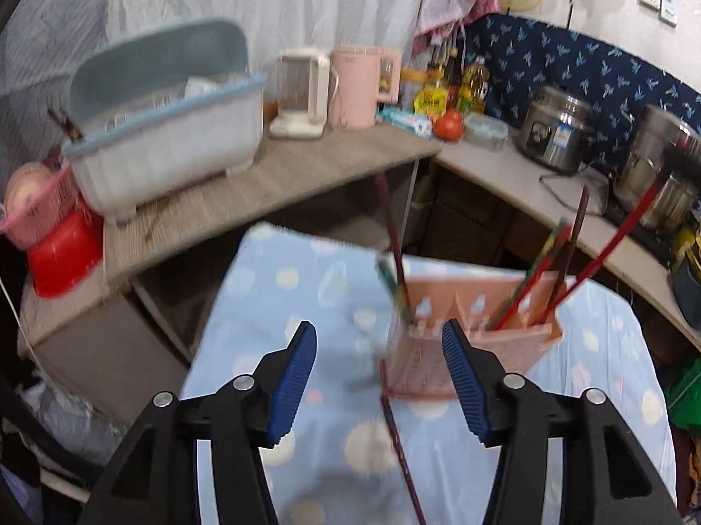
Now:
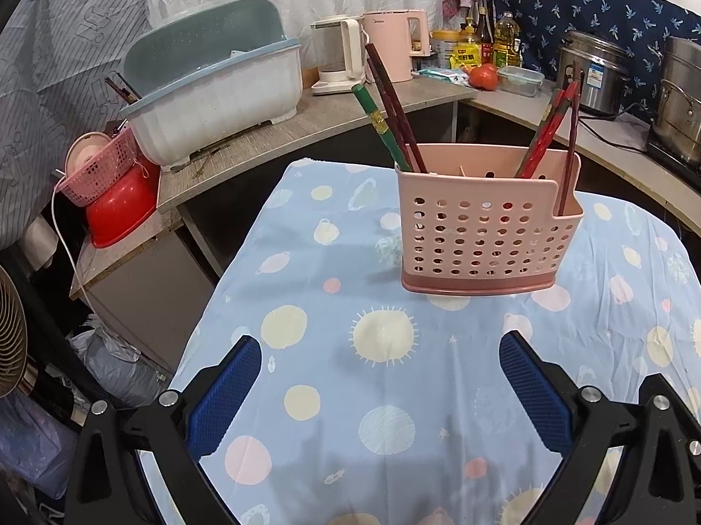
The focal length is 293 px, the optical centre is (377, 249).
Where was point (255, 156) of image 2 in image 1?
[211, 224]
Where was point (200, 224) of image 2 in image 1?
[149, 285]
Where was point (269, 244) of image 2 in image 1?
[236, 342]
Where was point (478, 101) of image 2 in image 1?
[441, 157]
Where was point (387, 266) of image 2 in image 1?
[366, 372]
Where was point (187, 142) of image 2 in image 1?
[133, 194]
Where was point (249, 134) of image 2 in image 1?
[202, 188]
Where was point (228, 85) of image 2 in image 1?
[182, 130]
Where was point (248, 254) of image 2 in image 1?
[216, 353]
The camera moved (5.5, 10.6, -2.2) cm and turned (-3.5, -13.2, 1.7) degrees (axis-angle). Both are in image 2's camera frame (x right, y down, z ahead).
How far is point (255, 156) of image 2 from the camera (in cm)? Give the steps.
In image 1: (211, 224)
Lens distortion: too large to triangulate
Depth by eye ≈ 47.8 cm
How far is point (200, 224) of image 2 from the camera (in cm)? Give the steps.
In image 1: (149, 285)
Lens distortion: too large to triangulate
Depth by eye ≈ 54.8 cm
